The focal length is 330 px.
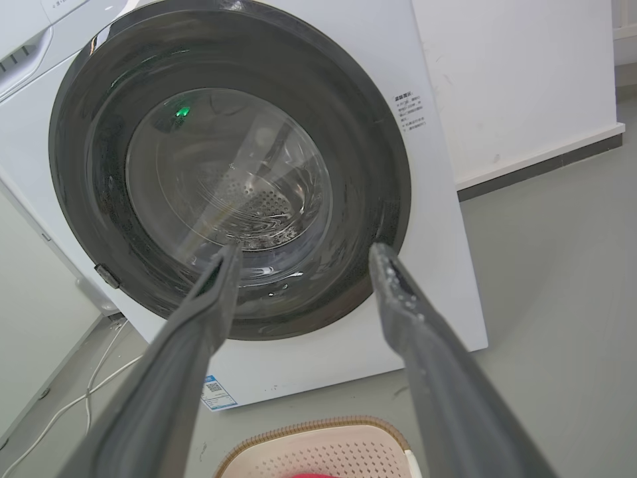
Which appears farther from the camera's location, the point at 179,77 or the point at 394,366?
the point at 394,366

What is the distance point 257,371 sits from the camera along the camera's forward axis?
0.673 meters

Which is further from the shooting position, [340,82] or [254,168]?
[254,168]

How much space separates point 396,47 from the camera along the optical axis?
0.374 metres

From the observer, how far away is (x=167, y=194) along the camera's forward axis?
0.493 m

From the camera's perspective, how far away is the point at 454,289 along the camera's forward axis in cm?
56.3

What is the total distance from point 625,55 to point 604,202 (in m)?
0.841

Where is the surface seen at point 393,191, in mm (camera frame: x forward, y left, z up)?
(413, -92, 60)

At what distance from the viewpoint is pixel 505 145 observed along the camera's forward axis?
1005 millimetres

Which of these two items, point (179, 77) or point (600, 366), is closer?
point (179, 77)

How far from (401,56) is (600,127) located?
0.953 m

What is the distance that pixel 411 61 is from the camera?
15.01 inches

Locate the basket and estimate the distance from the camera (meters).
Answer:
(316, 451), 0.512 meters

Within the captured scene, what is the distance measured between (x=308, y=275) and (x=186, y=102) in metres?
0.299

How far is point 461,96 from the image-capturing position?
0.932 metres

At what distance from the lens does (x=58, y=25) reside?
15.12 inches

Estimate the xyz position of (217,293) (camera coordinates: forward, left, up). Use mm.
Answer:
(89, 28, -15)

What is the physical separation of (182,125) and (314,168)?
0.189 meters
